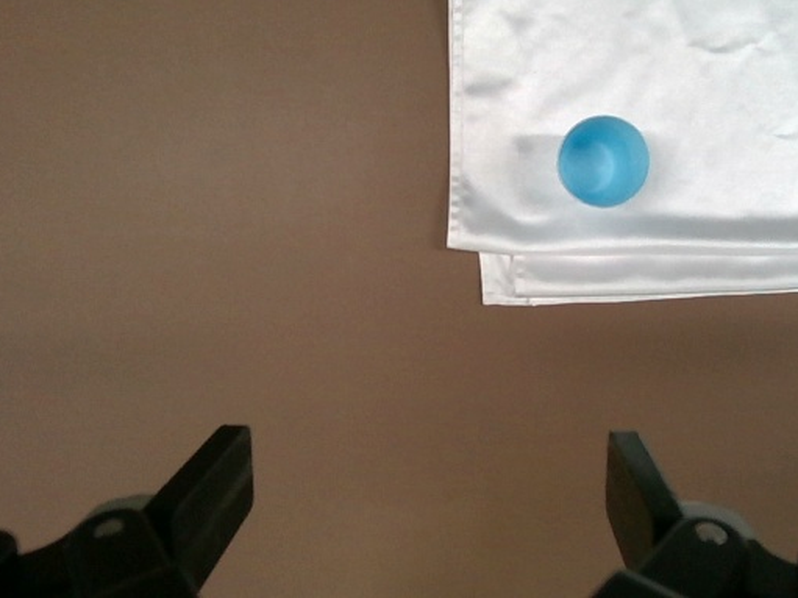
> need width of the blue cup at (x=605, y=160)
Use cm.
Approximately 7.3 cm.
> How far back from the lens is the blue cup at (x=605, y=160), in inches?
Roughly 19.0 in from the viewpoint.
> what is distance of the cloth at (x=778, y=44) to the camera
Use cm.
56.4 cm.
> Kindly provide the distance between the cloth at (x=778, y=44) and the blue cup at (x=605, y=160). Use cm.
Straight line: 23.2 cm.
